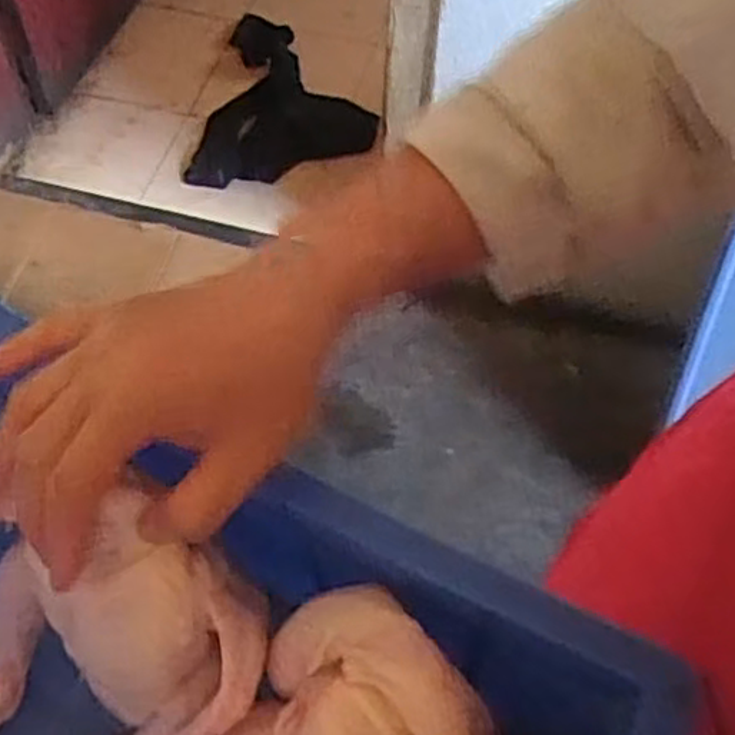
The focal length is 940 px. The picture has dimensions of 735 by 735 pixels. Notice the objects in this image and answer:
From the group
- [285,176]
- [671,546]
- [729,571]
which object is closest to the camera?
[729,571]

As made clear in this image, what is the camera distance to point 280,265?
382mm

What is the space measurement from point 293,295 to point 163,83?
1.575m

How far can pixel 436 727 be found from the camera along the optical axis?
0.363m

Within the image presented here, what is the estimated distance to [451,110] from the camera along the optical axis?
0.427 m

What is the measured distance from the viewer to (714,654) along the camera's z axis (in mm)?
430

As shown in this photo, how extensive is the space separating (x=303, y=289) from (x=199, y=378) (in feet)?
0.181

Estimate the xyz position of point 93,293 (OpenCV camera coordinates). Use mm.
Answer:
(-500, -135, 1671)

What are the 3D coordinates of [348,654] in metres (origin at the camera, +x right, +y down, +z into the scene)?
(-0.009, 0.105, 0.377)

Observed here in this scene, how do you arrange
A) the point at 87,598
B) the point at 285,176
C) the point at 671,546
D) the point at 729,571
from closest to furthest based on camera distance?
the point at 87,598 → the point at 729,571 → the point at 671,546 → the point at 285,176

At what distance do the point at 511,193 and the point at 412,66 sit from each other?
931mm

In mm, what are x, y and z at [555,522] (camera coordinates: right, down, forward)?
(272, 219, 1477)

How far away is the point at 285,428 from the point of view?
1.214ft

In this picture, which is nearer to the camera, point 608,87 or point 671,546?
point 608,87

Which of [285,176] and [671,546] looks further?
[285,176]

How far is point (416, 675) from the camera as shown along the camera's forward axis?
1.185 ft

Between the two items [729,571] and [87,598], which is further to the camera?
[729,571]

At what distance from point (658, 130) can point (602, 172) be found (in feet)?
0.099

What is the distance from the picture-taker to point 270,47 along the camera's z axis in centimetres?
194.3

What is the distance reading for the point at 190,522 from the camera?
365 millimetres

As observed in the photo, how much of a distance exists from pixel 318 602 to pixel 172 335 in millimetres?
122

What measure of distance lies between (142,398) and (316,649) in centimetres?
12.2

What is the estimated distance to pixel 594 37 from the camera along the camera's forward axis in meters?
0.403
